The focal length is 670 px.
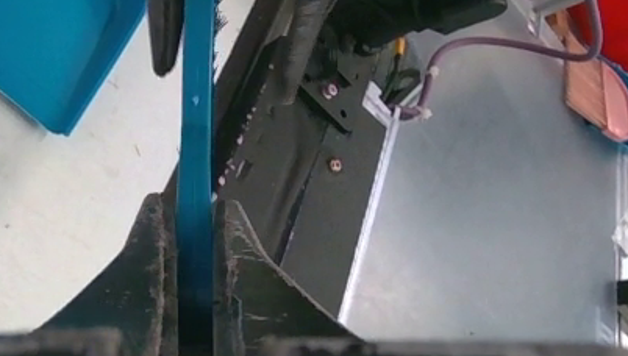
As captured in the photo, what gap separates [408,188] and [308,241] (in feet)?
0.43

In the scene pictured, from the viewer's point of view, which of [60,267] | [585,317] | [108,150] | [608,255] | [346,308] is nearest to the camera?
[60,267]

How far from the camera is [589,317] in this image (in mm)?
723

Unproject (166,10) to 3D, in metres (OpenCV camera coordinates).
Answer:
(-0.044, -0.050, 0.194)

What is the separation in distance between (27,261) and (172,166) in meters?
0.10

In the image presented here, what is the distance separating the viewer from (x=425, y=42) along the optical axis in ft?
2.04

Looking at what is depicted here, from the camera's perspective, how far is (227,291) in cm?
9.2

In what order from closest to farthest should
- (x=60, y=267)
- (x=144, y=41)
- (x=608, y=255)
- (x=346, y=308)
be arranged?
(x=60, y=267)
(x=144, y=41)
(x=346, y=308)
(x=608, y=255)

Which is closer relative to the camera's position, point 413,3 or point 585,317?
point 413,3

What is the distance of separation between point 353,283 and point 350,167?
8.3cm

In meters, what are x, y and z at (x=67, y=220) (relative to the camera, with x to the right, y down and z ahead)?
(-0.124, 0.022, 0.325)

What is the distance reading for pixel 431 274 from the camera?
21.19 inches

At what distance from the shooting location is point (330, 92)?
1.576ft

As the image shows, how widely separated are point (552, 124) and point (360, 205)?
0.38 meters

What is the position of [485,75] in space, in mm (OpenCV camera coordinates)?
(165, -102, 691)

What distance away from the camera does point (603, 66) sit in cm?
90.0

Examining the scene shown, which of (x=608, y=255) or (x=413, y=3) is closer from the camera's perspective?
(x=413, y=3)

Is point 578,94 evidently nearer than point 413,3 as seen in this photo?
No

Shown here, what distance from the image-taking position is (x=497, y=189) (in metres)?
0.65

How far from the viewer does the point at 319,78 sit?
485 millimetres

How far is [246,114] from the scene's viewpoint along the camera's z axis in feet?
1.42

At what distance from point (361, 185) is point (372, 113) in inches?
2.59

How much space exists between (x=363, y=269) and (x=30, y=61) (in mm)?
264
